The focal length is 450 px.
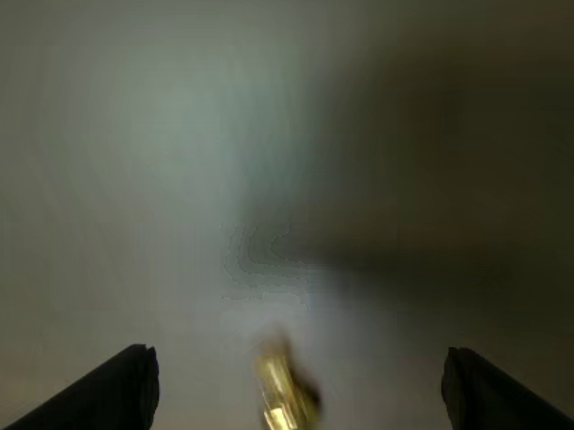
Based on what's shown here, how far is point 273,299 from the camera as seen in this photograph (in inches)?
7.16

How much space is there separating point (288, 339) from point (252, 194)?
60mm

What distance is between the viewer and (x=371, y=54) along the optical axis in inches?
6.35

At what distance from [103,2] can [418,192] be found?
138mm

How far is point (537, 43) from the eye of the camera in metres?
0.154

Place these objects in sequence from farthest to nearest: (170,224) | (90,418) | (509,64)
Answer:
(170,224) > (509,64) > (90,418)

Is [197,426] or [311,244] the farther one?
[197,426]

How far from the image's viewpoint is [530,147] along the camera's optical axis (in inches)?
6.30

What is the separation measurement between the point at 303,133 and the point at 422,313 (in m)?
0.083

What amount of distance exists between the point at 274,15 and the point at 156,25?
4.4 cm

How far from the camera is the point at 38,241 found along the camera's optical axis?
0.622 feet

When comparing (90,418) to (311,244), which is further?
(311,244)

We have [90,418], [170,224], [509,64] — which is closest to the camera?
[90,418]

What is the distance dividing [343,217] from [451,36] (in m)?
0.075

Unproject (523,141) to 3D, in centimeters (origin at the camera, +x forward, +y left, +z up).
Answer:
(16.0, -8.6, 2.7)

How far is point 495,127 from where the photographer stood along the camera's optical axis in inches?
6.30

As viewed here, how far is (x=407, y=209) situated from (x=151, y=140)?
0.101 m

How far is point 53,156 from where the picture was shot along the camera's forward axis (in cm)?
18.3

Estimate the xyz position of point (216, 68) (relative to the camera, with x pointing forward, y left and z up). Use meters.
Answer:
(0.169, 0.026, 0.055)

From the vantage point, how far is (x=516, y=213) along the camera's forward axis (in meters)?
0.162

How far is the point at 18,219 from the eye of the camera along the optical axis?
18.9cm

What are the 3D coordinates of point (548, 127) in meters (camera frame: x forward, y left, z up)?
(0.158, -0.094, 0.031)

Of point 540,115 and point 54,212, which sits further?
point 54,212
